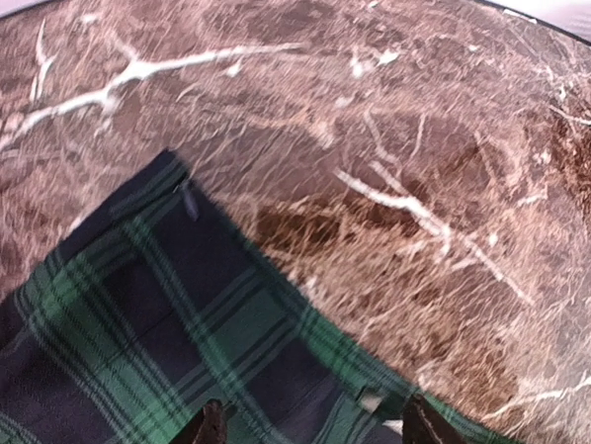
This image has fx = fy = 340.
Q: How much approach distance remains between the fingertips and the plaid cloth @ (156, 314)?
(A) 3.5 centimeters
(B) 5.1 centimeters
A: (B) 5.1 centimeters
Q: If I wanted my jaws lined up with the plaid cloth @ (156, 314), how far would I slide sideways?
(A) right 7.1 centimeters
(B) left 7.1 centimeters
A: (B) left 7.1 centimeters
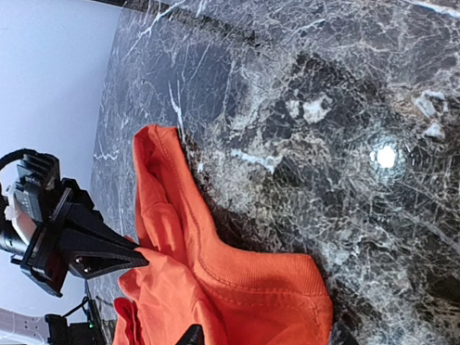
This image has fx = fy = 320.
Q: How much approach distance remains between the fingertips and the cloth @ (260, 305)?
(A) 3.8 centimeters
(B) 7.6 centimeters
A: (A) 3.8 centimeters
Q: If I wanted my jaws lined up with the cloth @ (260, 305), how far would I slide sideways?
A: Left 0.3 centimeters
